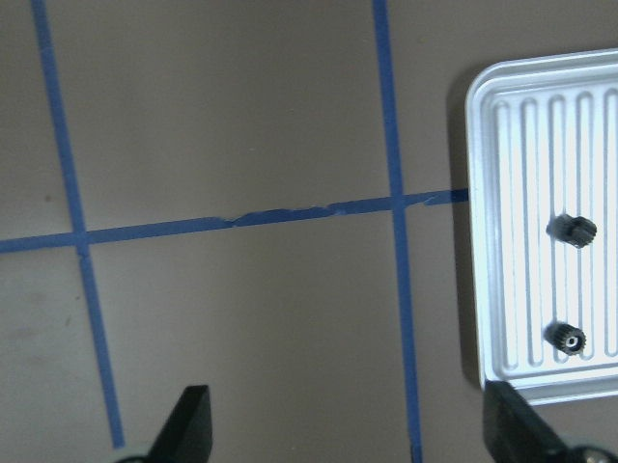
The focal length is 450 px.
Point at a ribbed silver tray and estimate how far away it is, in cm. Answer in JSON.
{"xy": [512, 193], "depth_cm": 33.5}
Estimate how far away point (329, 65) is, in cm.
32.1
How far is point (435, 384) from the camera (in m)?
0.36
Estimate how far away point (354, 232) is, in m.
0.34
